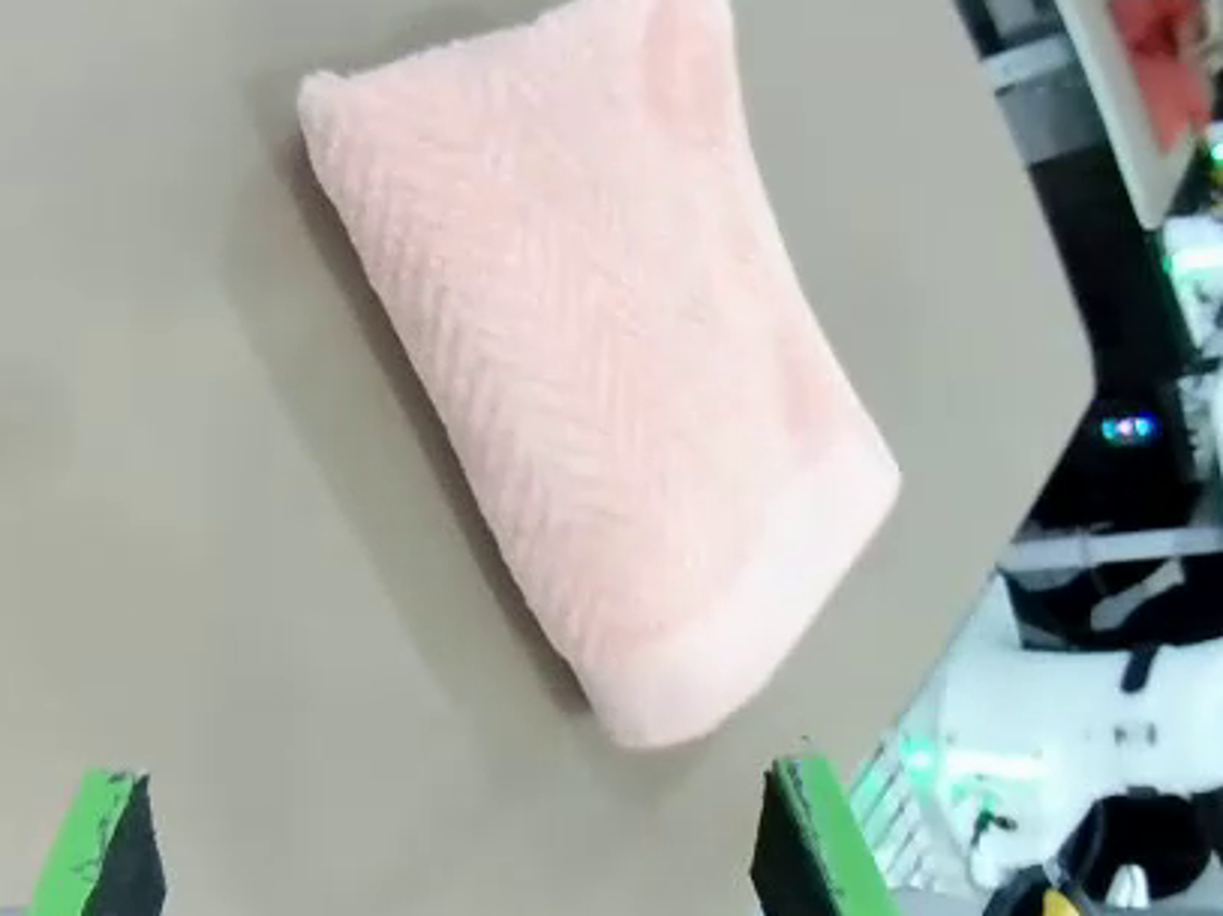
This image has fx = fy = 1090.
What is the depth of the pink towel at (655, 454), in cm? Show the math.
Actual size ≈ 25.0 cm
Opposite edges: (502, 35), (745, 701)
Apparent size = √((745 − 502)² + (701 − 35)²) = 709 px
Depth = focal length × actual size ÷ apparent size = 1090 × 25.0 ÷ 709 = 38.4 cm
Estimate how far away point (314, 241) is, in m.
0.369
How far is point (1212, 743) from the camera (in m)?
0.656
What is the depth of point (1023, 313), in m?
0.738
